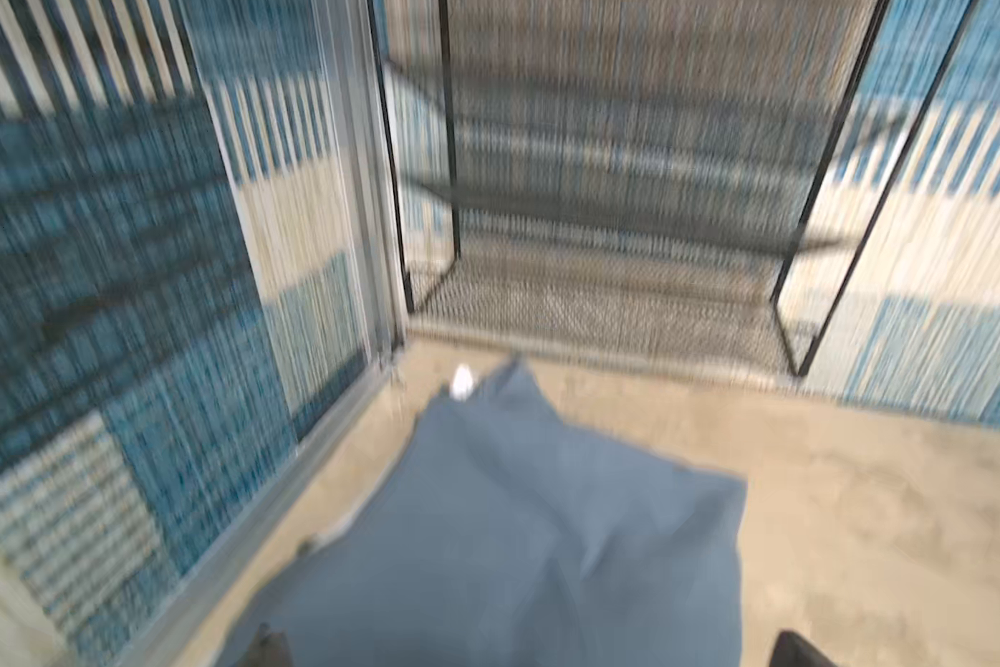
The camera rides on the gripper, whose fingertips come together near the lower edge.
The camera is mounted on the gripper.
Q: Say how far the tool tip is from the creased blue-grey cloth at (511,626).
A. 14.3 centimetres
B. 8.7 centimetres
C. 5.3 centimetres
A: A
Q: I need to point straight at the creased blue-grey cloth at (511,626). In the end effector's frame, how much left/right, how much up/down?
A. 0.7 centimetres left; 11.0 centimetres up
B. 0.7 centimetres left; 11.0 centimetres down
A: B
